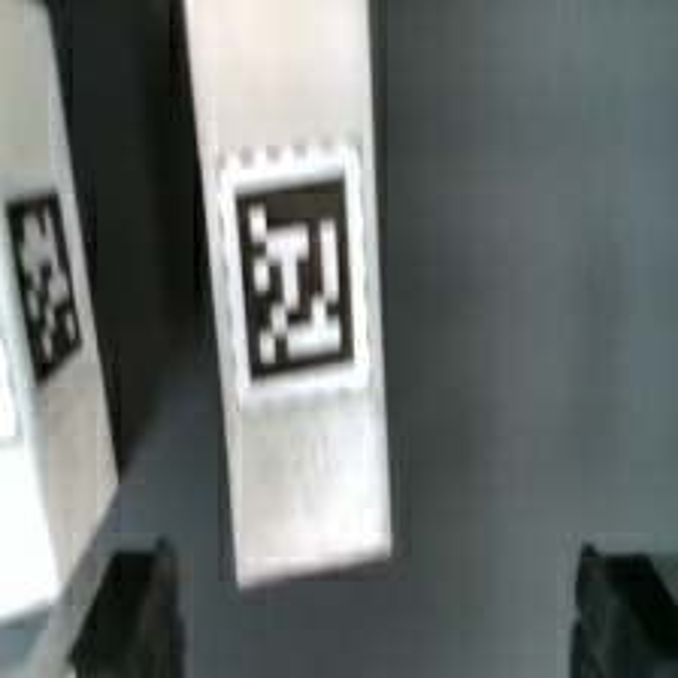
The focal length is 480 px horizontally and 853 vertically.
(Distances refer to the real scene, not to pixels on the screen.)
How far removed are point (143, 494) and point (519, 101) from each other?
110mm

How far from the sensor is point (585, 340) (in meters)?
0.13

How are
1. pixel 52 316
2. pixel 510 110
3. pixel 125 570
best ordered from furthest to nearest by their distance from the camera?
pixel 510 110 > pixel 52 316 > pixel 125 570

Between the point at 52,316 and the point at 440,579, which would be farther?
the point at 440,579

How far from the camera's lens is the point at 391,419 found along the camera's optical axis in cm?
12.6

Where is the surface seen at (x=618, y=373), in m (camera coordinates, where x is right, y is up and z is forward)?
(0.075, -0.006, 0.131)

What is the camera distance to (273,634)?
0.429 feet

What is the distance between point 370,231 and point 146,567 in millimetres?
48

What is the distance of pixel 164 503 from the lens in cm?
12.3

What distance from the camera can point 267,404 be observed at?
0.290 feet

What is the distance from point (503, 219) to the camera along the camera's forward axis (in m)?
0.12

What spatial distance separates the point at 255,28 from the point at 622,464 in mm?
118

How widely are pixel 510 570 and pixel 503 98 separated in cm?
7.3

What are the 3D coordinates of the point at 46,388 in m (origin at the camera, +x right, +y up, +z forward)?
(-0.058, -0.006, 0.094)

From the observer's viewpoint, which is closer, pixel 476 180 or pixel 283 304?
pixel 283 304

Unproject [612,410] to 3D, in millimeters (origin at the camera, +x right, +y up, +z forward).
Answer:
(74, -12, 132)

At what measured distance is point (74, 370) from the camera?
105 mm

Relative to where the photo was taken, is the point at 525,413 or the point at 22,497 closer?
the point at 22,497

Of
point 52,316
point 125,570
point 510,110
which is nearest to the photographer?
point 125,570

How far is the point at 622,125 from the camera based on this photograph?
122 millimetres

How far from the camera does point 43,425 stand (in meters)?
0.09
